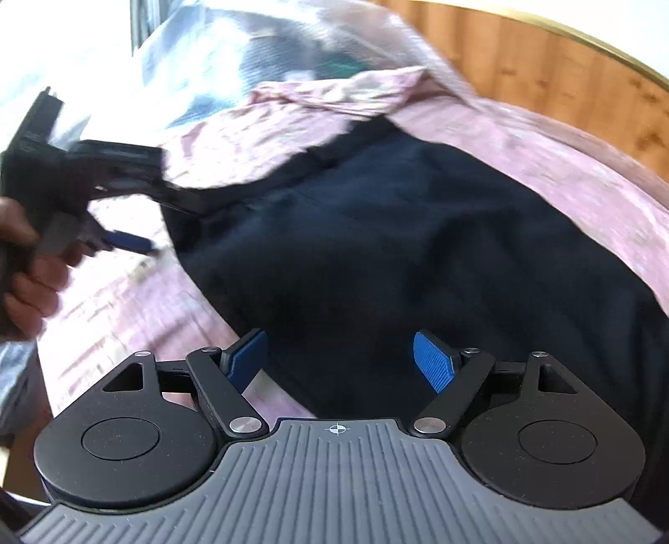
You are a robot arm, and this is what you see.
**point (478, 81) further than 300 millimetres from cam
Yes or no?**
yes

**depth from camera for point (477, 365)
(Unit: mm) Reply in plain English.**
I'd say 78 millimetres.

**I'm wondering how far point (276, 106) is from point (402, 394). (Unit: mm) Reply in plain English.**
About 534 millimetres apart.

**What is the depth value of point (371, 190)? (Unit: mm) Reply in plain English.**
I'd estimate 341 millimetres.

